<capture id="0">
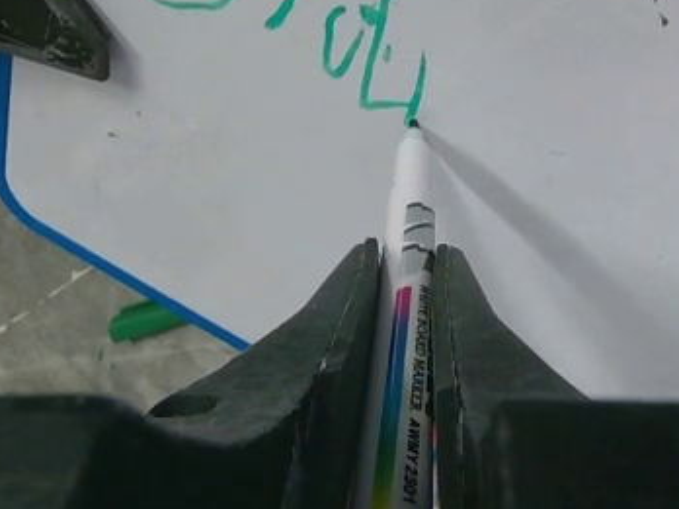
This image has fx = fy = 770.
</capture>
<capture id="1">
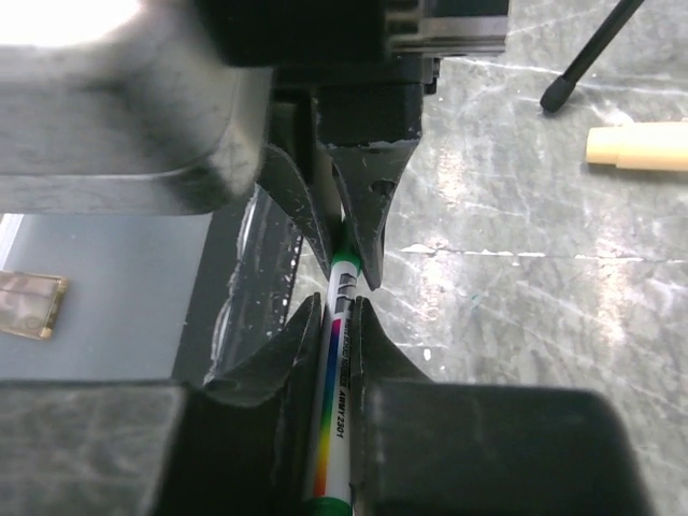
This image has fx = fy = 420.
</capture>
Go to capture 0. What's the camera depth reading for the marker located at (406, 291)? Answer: ~13.0 cm
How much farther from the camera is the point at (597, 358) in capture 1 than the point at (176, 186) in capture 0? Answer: 4.0 cm
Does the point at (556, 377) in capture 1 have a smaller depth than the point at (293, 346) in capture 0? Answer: no
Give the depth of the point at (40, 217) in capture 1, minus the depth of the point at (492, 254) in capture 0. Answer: 39.5 cm
